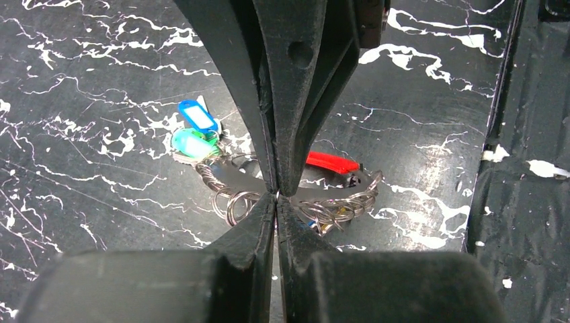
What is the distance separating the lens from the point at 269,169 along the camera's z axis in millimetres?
133

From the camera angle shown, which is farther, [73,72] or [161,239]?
[73,72]

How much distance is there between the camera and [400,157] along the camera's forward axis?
239mm

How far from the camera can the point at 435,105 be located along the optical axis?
24.4 centimetres

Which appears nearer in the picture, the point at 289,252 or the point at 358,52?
the point at 289,252

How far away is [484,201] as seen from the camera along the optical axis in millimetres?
220

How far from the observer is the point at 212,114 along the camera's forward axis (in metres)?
0.286

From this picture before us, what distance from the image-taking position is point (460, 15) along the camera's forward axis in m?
0.260

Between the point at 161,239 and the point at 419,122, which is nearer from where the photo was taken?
the point at 419,122

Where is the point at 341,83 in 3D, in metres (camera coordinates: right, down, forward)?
(0.029, -0.039, 0.138)

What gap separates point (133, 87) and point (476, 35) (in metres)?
0.341

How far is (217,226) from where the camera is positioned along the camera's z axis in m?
0.256

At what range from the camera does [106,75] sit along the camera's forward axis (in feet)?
1.081

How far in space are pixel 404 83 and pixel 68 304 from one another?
0.275 metres

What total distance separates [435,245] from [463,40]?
7.10 inches

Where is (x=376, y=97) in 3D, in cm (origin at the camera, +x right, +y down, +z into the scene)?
(8.6, -5.9, 25.7)

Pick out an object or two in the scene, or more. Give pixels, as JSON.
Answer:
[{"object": "keyring", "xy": [232, 202]}]

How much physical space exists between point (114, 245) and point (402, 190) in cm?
26.3
